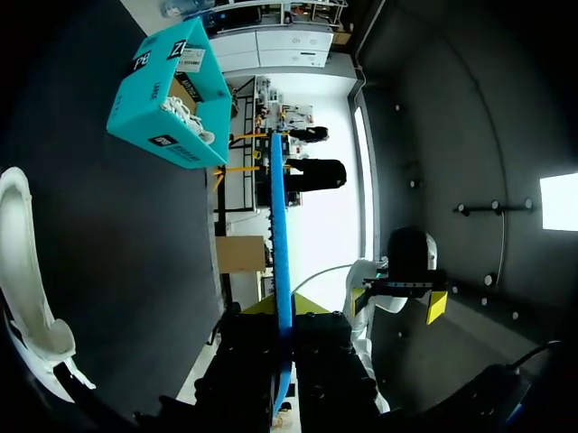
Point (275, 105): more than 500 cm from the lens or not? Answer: no
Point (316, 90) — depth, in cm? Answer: roughly 307.5 cm
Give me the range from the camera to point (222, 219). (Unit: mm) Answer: roughly 3101 mm
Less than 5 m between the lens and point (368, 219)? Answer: yes
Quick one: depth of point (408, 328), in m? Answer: roughly 2.556 m
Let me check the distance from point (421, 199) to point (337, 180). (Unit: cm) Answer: roughly 166.1 cm
